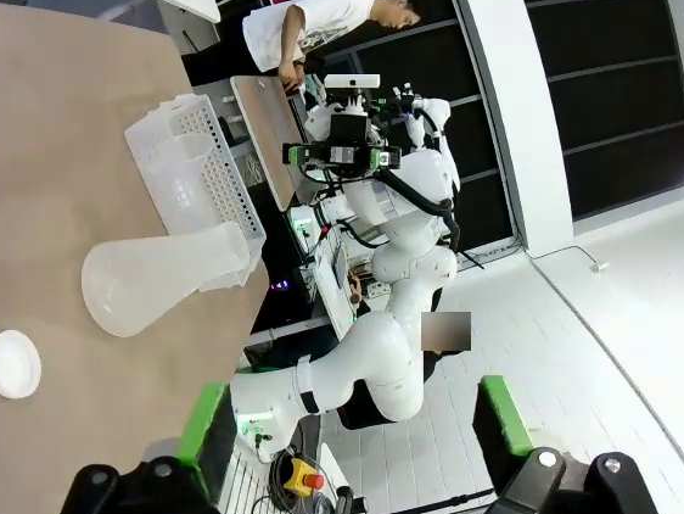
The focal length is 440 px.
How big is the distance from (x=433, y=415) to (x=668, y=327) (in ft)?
6.73

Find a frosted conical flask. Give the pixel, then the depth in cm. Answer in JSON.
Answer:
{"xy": [163, 284], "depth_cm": 40.3}

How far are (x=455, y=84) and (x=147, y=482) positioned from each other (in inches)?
189.44

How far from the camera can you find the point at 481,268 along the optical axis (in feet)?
15.54

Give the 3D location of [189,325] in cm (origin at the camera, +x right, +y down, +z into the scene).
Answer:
(-21.5, 9.5, 58.8)

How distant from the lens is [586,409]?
259.1cm

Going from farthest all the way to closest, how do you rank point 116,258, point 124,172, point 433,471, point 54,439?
point 433,471 > point 124,172 > point 116,258 > point 54,439

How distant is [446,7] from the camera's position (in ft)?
13.12

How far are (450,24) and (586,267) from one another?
285.3cm

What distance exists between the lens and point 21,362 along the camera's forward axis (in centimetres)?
27.6

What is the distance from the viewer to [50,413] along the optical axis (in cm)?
29.6

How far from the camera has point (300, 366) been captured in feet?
2.95

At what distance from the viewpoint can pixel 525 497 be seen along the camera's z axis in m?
0.08

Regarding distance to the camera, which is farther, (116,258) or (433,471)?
(433,471)

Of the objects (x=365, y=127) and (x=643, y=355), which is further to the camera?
(x=643, y=355)

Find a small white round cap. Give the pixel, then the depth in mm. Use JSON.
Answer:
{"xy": [12, 364], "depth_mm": 267}

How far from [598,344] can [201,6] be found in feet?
11.21

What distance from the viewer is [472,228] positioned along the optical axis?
4.95m

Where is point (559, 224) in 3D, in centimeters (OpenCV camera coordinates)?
(238.6, -36.6, 444.0)
